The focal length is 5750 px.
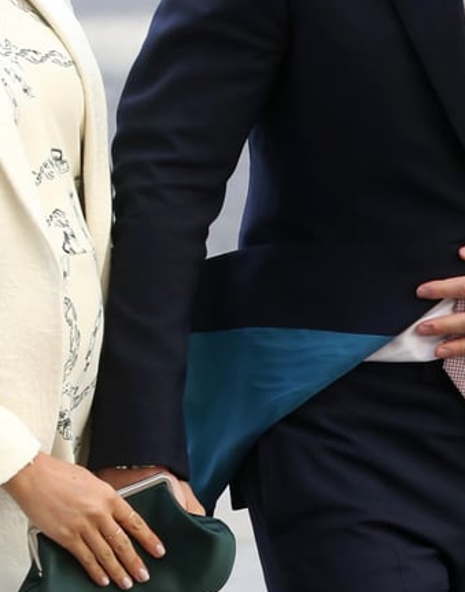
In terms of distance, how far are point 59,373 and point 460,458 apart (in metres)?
0.59

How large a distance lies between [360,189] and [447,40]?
0.21m

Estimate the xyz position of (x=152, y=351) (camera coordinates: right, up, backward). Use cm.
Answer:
(-9, -6, -644)

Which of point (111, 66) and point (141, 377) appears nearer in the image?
point (141, 377)

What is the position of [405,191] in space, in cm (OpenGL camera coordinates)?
(20, 12, -660)

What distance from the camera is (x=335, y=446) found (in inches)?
260

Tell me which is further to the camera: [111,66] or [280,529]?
[111,66]

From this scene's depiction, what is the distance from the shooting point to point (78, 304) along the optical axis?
6.36m

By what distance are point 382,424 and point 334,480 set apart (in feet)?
0.29

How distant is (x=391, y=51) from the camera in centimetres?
654

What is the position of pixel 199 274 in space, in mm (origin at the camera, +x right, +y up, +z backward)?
(-39, 25, -6759)

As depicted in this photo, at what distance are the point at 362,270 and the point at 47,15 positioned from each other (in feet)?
1.54

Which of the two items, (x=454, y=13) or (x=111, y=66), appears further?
(x=111, y=66)

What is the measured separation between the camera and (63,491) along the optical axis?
6.14m

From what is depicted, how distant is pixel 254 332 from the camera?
266 inches

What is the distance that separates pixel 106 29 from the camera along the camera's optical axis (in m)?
20.5

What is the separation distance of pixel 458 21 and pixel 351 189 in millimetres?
239

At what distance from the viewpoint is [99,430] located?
647 centimetres

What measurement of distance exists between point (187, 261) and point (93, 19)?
14.4 meters

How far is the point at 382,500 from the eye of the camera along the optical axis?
6.55 meters

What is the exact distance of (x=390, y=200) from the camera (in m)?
6.60
